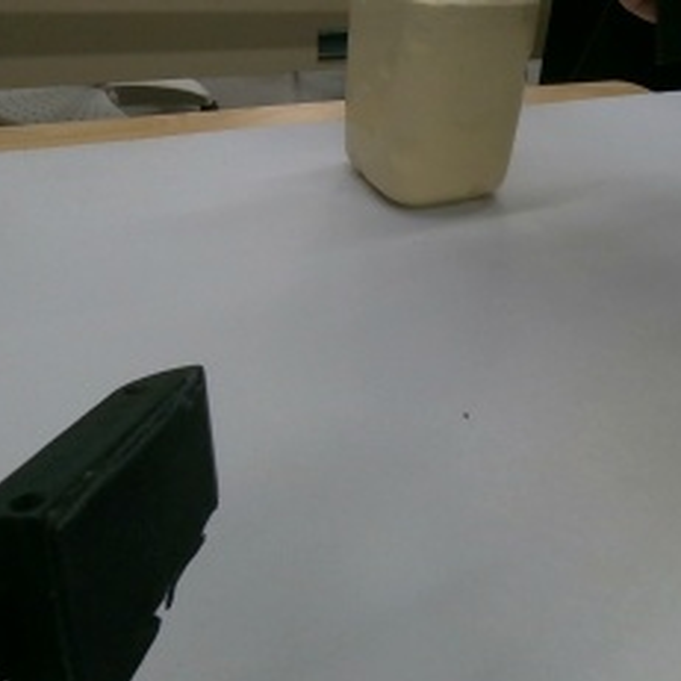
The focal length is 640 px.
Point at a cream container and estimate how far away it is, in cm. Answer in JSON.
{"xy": [440, 89], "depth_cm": 32.0}
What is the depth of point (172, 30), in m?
1.290
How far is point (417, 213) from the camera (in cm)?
36.6
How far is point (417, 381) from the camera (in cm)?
25.6
